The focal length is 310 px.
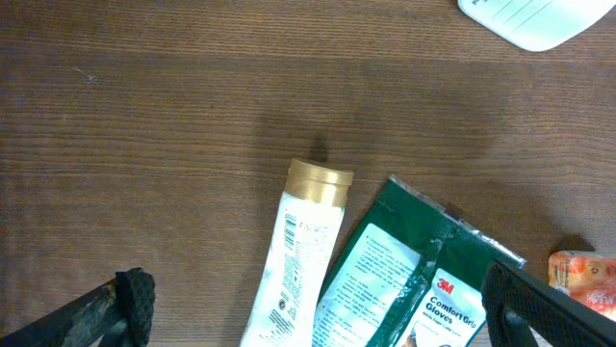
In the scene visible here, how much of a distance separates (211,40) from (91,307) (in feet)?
0.80

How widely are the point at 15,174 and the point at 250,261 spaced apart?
214 millimetres

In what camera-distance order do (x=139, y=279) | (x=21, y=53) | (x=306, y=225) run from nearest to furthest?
(x=139, y=279)
(x=306, y=225)
(x=21, y=53)

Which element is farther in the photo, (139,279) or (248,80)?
(248,80)

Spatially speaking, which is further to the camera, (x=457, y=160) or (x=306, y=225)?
(x=457, y=160)

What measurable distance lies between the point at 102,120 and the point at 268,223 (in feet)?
0.55

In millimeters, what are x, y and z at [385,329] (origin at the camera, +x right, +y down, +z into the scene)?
(63, 128, 257)

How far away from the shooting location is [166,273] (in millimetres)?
268

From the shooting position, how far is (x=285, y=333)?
226 millimetres

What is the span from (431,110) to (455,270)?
5.43 inches

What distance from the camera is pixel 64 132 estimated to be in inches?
10.39

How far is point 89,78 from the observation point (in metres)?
0.26

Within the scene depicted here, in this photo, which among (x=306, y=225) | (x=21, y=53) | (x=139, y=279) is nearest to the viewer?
(x=139, y=279)

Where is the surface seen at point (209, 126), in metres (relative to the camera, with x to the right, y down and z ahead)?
(-0.085, -0.040, 0.266)

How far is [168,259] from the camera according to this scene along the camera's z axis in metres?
0.27

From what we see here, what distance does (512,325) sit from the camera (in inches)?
3.23

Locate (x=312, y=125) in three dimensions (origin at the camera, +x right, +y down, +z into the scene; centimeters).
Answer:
(0.3, -4.1, 26.7)

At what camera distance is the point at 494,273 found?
0.286ft

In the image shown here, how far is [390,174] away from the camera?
0.883 ft

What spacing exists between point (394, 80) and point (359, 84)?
3.0 centimetres

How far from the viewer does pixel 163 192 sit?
0.27 meters

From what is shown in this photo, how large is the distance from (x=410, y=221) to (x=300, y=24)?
0.19 metres

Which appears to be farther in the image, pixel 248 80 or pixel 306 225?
pixel 248 80
